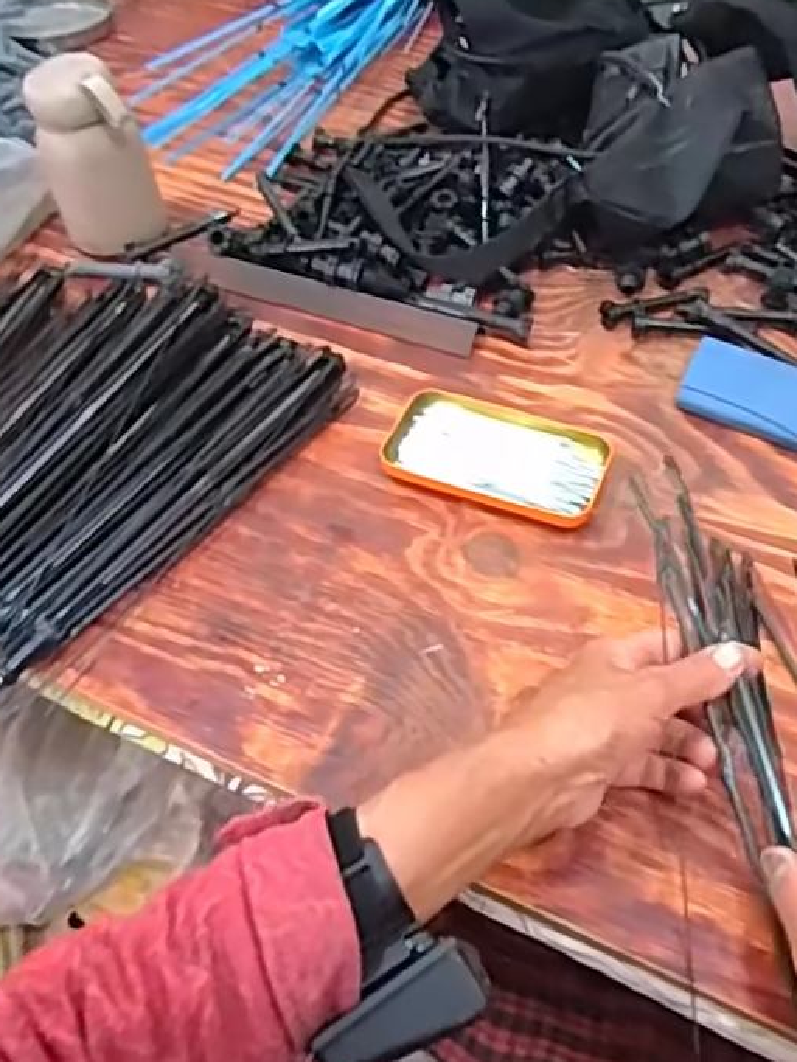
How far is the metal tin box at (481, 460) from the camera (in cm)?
61.4
